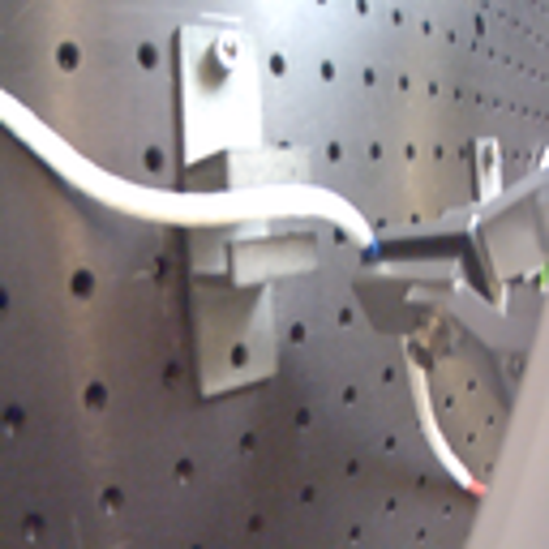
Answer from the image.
Locate a fixture clip with one point.
(238, 259)
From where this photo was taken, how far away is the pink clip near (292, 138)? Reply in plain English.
I don't see any pink clip in this image.
